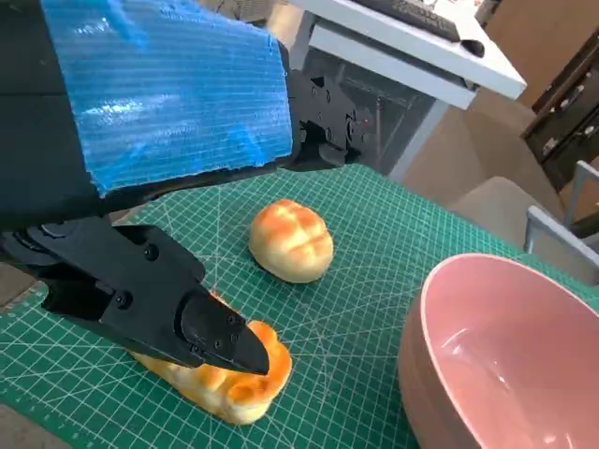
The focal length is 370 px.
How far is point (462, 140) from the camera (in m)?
2.717
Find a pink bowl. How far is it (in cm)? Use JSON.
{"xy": [510, 360], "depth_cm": 32.4}
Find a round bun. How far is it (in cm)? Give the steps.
Location: (292, 240)
Endpoints: (254, 217), (329, 266)
Size in pixels = √((329 - 254)² + (266 - 217)²) = 90 px
True size ≈ 7.9 cm
Distance = focal length × true size / size in pixels = 370 × 7.9 / 90 = 32.5 cm
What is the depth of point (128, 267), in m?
0.079
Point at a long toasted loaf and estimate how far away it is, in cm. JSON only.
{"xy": [220, 383], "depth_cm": 21.4}
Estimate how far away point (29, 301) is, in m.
0.241
